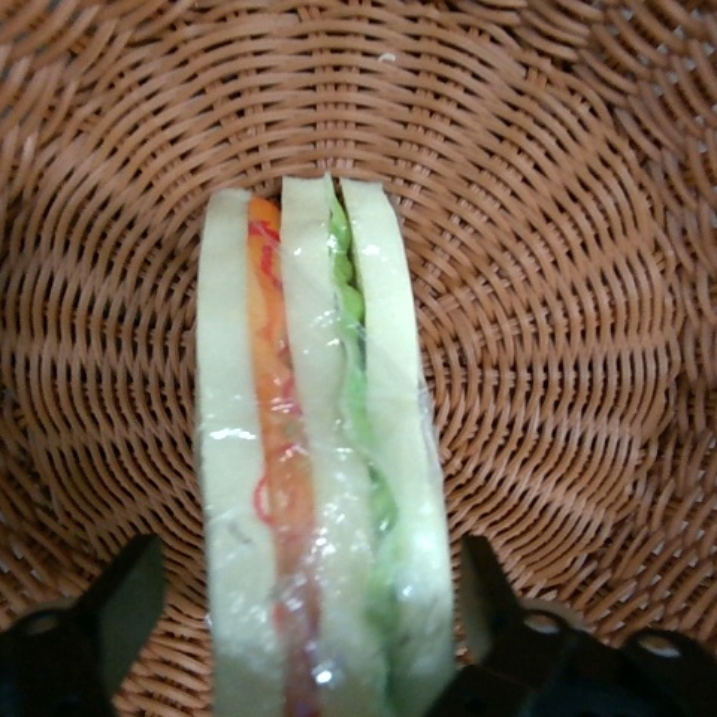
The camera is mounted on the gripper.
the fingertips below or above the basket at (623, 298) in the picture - Below
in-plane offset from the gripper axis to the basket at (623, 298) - Right 9 cm and up 7 cm
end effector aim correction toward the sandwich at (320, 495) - Right 0 cm and up 3 cm
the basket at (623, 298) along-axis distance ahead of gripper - 2 cm
